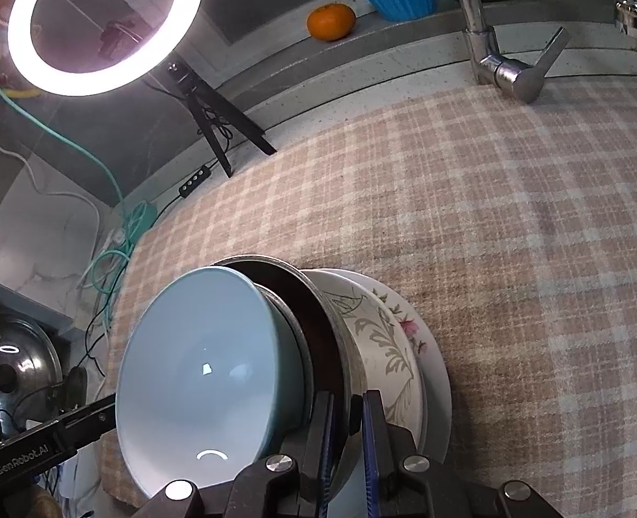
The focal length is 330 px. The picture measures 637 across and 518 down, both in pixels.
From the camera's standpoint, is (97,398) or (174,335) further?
(97,398)

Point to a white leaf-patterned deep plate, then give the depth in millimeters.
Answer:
(376,339), 183 millimeters

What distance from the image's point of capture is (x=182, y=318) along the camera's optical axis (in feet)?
0.504

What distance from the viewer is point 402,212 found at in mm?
264

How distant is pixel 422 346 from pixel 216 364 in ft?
0.377

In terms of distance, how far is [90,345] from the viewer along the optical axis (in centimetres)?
53.5

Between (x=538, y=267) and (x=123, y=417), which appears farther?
(x=538, y=267)

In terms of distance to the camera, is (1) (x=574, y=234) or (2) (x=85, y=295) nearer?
(1) (x=574, y=234)

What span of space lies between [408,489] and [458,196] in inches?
9.08

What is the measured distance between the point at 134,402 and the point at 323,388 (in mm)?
105

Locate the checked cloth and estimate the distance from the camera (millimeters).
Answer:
[556,264], 181 millimeters

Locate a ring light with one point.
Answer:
(105,21)

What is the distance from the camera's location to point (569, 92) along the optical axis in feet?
0.798

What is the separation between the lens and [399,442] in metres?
0.082

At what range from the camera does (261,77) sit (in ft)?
1.571

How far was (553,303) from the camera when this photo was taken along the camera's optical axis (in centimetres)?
17.0

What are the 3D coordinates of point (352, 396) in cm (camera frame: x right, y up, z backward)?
(1.3, -5.3, -11.8)

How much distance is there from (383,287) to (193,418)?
0.455 feet

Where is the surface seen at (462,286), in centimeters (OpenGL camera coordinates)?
(9.9, -1.7, -20.9)

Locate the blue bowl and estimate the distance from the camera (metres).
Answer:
(201, 371), 0.147 metres

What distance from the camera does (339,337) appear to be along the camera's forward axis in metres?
0.128

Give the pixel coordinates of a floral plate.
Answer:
(413,329)
